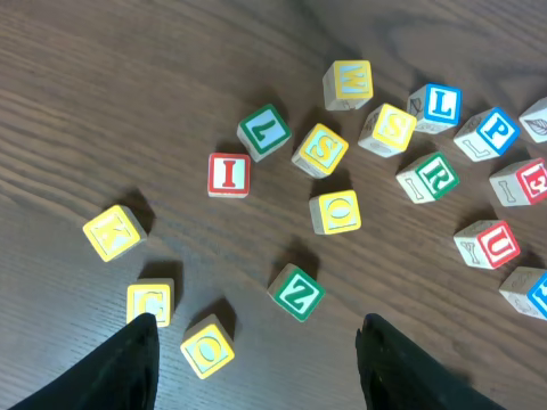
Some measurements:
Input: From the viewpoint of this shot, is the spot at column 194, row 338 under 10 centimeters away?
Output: no
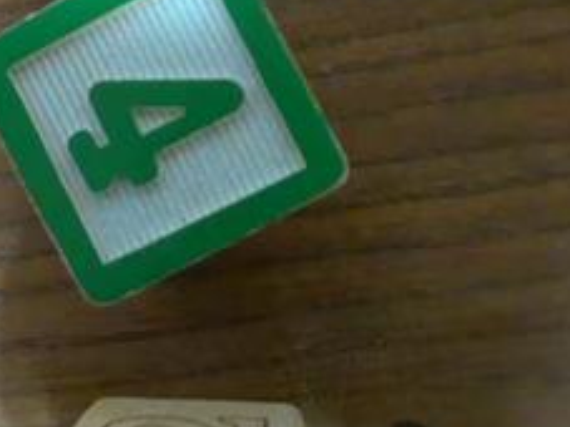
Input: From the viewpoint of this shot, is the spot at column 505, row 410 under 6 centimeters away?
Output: no
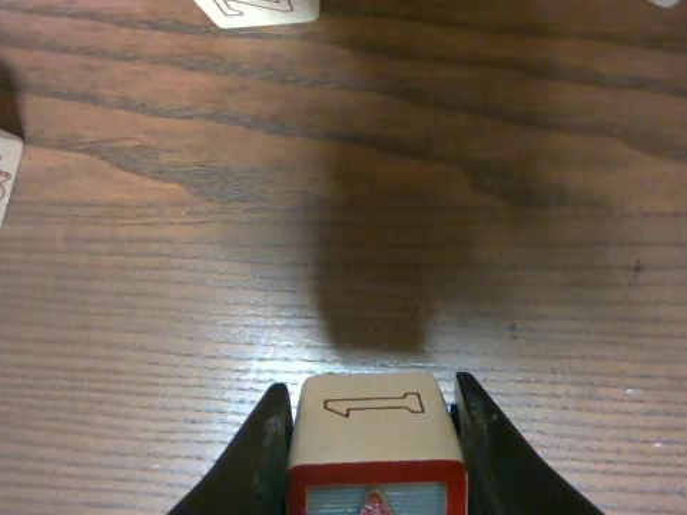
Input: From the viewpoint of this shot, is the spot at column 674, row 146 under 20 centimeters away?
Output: yes
